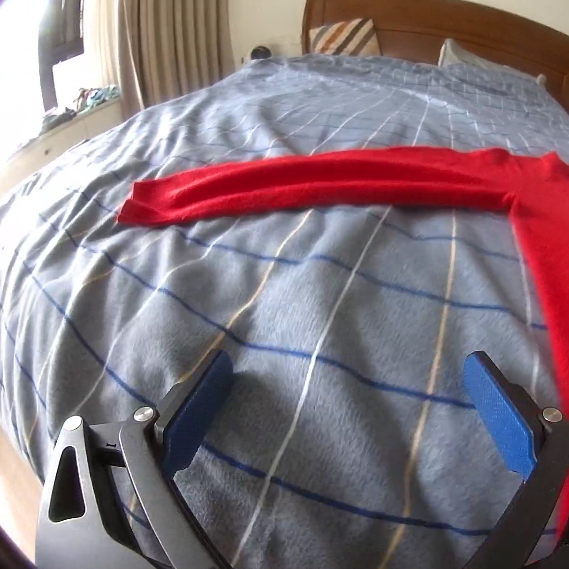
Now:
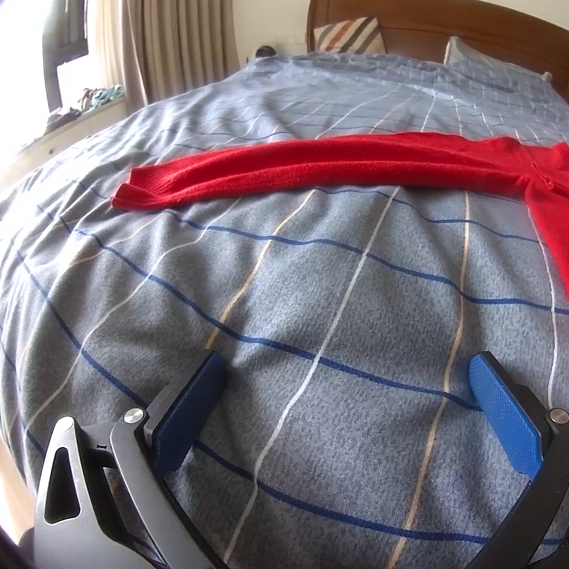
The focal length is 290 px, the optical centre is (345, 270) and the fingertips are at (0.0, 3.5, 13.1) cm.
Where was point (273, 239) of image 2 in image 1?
[276, 261]
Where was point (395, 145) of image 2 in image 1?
[387, 162]
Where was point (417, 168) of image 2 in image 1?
[408, 187]
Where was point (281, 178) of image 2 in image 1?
[281, 199]
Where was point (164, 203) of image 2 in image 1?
[169, 220]
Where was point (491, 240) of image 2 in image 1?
[475, 256]
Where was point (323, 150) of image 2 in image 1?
[320, 168]
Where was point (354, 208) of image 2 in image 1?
[348, 228]
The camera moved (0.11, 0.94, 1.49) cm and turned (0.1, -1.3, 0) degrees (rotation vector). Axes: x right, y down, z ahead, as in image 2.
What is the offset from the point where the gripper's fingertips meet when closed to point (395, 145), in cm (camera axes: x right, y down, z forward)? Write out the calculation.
Match in image 1: (387, 162)
Lens distortion: too large to triangulate
Depth ≈ 20.9 cm
Right of the camera ≈ 3.9 cm
Down from the camera ≈ -9.7 cm
Offset = (right, down, depth) - fingertips = (3.9, -9.7, 20.9) - (0.0, 3.5, 13.1) = (3.9, -13.2, 7.8) cm
Is that point where the fingertips would close? no
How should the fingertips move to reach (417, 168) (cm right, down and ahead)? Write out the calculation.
Match in image 1: (408, 187)
Lens distortion: too large to triangulate
Depth ≈ 18.1 cm
Right of the camera ≈ 4.8 cm
Down from the camera ≈ -6.8 cm
Offset = (right, down, depth) - fingertips = (4.8, -6.8, 18.1) - (0.0, 3.5, 13.1) = (4.8, -10.3, 5.0) cm
Is that point where the fingertips would close? no
